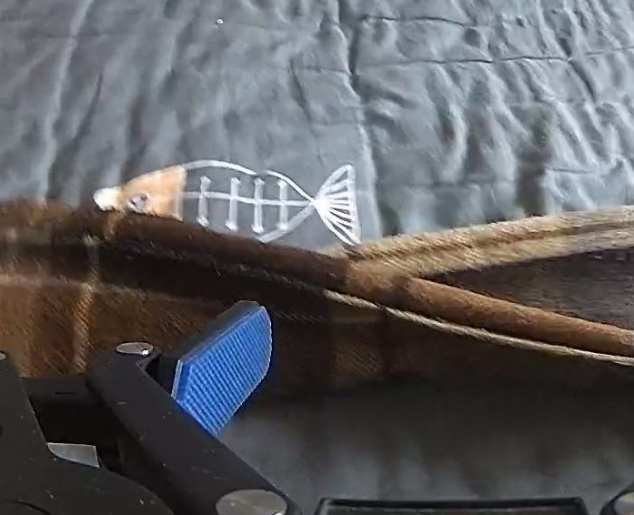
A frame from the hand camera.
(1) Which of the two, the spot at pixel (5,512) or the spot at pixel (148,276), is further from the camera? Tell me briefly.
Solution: Farther: the spot at pixel (148,276)
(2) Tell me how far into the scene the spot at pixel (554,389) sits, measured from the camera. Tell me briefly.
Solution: I'd say 30.6 cm.
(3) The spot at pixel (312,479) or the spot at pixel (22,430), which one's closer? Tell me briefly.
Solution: That would be the spot at pixel (22,430).
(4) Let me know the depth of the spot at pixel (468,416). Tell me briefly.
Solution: Estimated at 29.8 cm.
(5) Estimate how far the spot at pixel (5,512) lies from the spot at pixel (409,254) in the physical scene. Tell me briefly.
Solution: Looks like 26.0 cm.
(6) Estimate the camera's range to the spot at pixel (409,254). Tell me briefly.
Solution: 31.1 cm or so.
